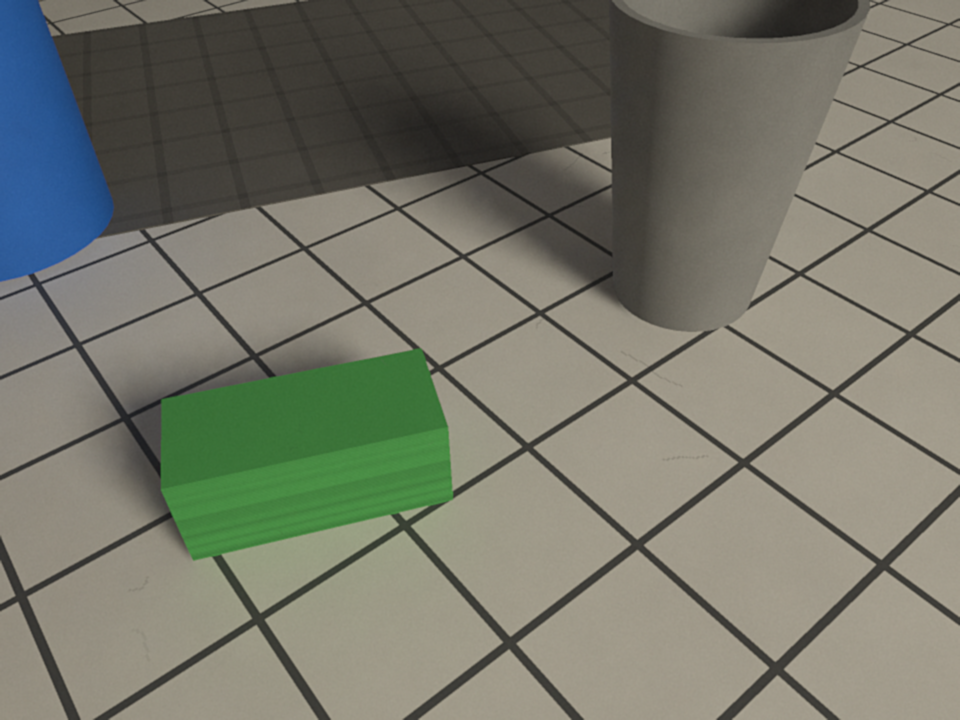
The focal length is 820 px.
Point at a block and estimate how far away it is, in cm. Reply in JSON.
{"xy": [304, 452], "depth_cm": 20.8}
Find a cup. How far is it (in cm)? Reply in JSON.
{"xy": [713, 143], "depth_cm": 23.0}
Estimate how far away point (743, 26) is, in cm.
26.7
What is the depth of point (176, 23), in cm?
50.6
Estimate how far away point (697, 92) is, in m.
0.221
